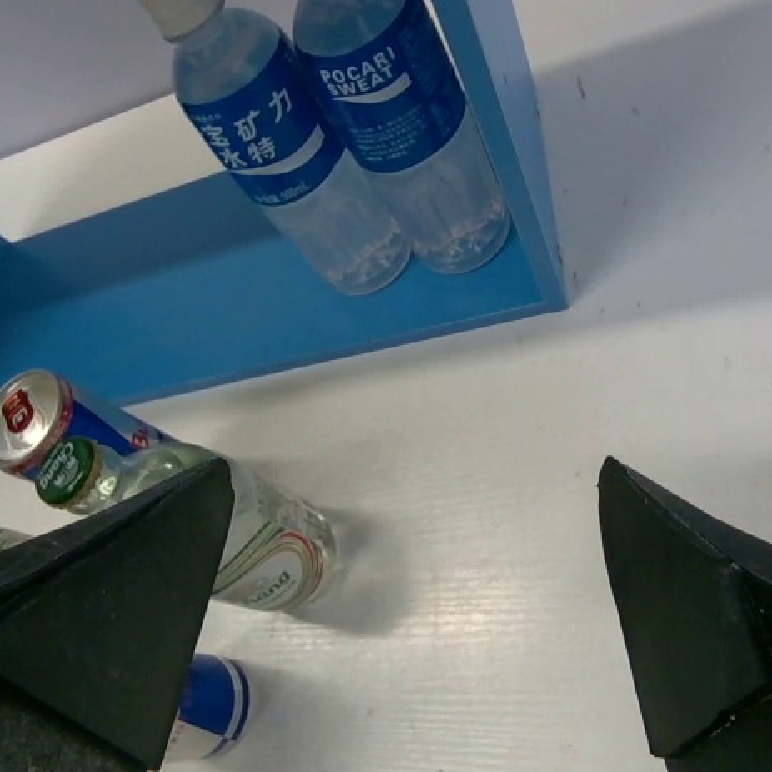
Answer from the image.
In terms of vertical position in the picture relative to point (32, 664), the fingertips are further up.
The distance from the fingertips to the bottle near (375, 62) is 20.9 centimetres.
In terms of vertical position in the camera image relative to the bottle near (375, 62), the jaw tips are further down.
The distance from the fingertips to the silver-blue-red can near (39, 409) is 24.7 centimetres.
